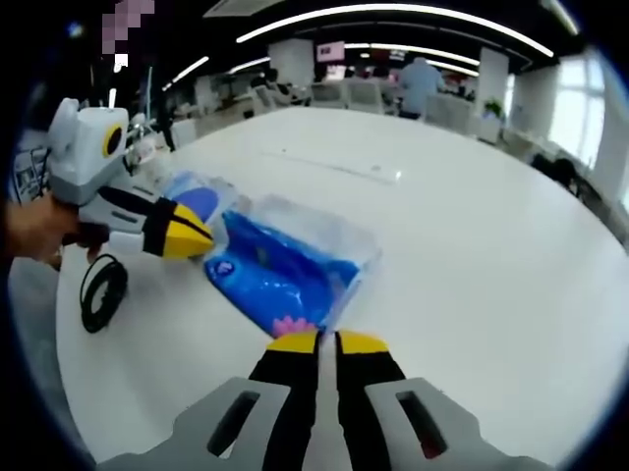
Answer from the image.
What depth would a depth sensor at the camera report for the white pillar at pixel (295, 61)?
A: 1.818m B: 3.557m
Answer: B
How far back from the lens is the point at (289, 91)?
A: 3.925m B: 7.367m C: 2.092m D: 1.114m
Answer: C
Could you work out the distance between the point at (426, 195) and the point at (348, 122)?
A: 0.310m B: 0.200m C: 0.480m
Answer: C
